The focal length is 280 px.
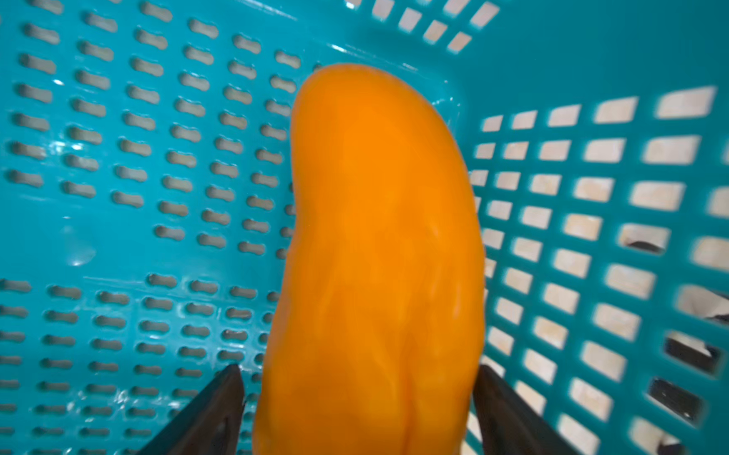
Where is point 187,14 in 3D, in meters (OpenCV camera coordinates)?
(-0.062, -0.070, 0.097)

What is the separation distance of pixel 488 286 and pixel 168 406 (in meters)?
0.140

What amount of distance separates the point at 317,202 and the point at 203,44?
77 millimetres

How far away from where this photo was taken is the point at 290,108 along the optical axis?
4.35 inches

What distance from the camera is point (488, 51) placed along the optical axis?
10.6 centimetres

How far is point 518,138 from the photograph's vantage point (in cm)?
11.0

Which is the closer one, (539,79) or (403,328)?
(403,328)

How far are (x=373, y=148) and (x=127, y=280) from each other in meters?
0.105

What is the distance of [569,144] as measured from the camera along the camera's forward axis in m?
0.097

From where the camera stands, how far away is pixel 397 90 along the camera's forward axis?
0.077 meters

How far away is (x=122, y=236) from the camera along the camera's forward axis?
10.2 centimetres

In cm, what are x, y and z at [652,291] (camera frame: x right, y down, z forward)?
(7.4, 1.5, 7.3)

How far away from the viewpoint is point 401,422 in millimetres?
68

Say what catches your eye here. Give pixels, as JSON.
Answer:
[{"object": "orange mango", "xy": [378, 246]}]

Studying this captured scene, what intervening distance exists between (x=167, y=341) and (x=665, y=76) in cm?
18.2

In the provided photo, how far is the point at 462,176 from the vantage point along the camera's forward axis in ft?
0.258

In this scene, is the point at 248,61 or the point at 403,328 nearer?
the point at 403,328

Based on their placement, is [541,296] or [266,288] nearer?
[541,296]
